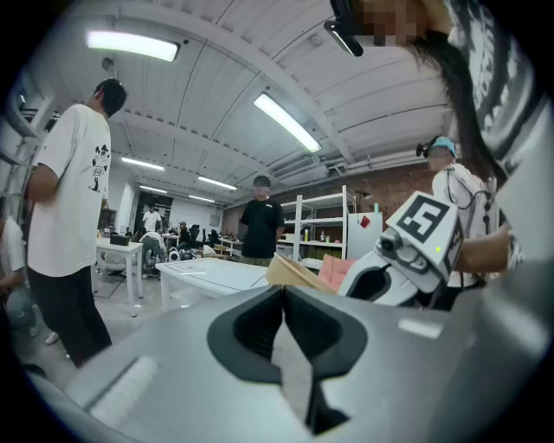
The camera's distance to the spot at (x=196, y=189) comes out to 5.4 metres.
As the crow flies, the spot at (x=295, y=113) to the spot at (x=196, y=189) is 5.5 metres.
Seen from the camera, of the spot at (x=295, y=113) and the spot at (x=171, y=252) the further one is the spot at (x=171, y=252).
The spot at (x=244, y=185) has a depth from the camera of 4.9 metres.
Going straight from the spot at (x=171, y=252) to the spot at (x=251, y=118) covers 3.8 metres.
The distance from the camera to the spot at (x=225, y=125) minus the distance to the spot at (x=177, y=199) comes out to -3.1 metres.
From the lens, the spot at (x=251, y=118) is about 1.8 metres away.
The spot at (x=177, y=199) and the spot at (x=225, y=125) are 4.9 metres apart.
